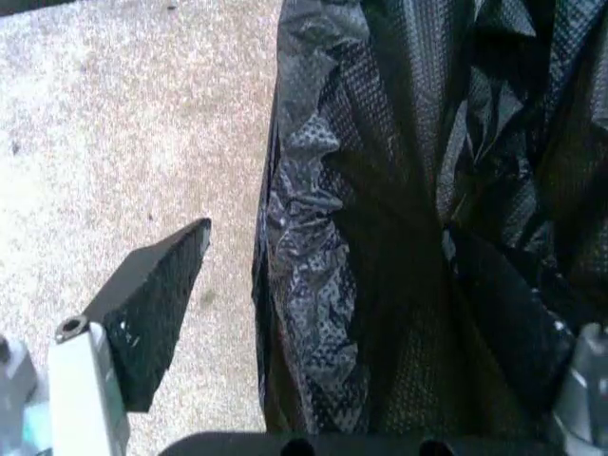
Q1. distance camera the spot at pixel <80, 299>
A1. Around 14.1 inches.

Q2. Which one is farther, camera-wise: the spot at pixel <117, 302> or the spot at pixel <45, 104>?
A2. The spot at pixel <45, 104>.

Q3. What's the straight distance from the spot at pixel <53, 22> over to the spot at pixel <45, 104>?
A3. Roughly 3.4 inches.

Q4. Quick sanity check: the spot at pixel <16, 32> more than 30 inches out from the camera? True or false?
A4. False.

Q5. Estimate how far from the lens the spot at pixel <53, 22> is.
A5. The spot at pixel <53, 22> sits about 15.9 inches away.

